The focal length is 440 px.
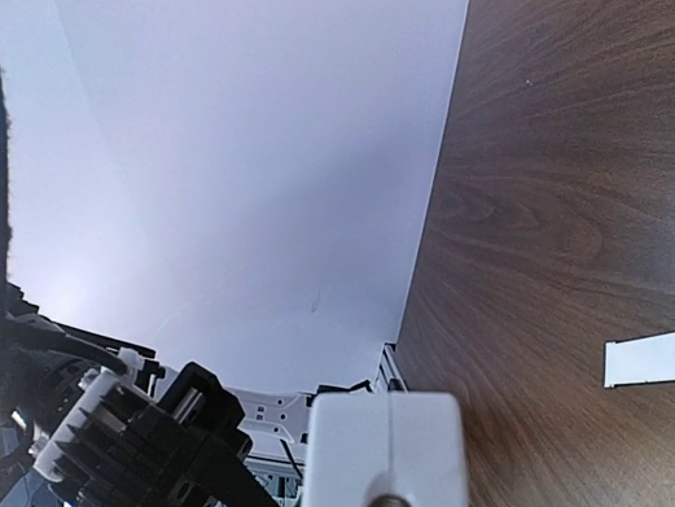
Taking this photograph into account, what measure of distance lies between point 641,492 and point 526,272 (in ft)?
0.687

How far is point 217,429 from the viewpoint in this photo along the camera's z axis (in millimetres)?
187

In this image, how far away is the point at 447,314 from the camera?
1.685 ft

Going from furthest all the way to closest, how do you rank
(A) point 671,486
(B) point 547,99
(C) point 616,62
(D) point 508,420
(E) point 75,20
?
(E) point 75,20, (B) point 547,99, (D) point 508,420, (C) point 616,62, (A) point 671,486

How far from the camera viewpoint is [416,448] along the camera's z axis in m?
0.065

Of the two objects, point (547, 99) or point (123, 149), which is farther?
point (123, 149)

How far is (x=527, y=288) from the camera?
33.6 cm

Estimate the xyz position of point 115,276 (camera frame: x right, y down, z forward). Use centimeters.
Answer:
(-40.8, 4.3, 74.0)

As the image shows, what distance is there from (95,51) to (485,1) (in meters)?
0.676

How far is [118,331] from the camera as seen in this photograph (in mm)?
757

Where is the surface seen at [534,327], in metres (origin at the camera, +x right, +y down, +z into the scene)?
(0.152, 0.058, 0.314)

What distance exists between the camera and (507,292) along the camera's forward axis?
371 millimetres

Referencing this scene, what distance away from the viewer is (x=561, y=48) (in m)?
0.326

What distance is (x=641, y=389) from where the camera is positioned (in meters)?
0.187

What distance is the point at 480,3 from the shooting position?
1.897 ft

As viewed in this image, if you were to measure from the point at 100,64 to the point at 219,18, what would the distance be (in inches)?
9.33

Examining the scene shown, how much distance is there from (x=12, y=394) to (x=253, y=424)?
0.372 metres

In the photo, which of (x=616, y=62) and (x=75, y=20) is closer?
(x=616, y=62)

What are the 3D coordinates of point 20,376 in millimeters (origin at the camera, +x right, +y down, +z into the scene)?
(-135, 51, 148)

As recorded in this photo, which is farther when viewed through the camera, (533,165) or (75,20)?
(75,20)

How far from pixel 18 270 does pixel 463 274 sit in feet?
2.718

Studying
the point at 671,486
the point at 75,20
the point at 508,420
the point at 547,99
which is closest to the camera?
the point at 671,486

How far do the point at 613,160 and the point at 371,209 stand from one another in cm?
50.3
